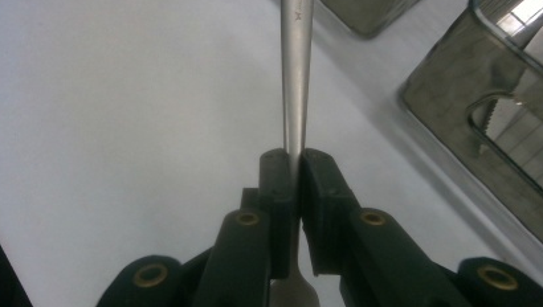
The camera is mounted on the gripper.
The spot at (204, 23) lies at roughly 0.198 metres from the camera.
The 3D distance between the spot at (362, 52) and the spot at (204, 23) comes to 0.109 metres.
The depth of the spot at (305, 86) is 0.089 metres.
